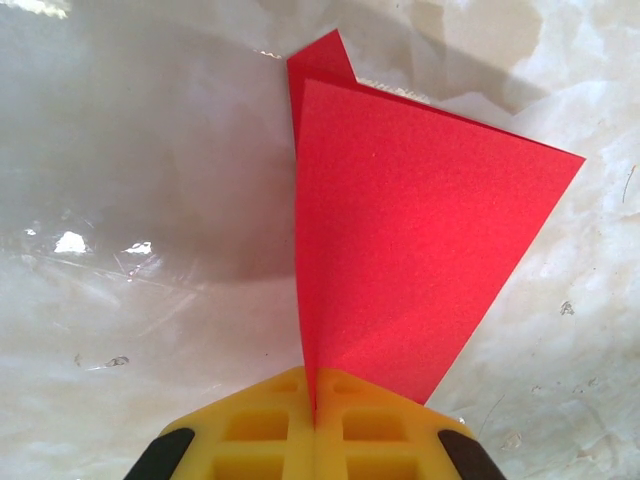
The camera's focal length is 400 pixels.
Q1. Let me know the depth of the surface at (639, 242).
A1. about 16.4cm

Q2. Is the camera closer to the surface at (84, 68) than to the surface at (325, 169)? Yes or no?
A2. yes

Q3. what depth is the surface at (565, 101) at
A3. about 11.5cm

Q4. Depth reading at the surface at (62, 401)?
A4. about 11.2cm

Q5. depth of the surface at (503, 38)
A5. about 9.9cm

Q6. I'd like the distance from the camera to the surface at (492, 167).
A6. about 11.4cm

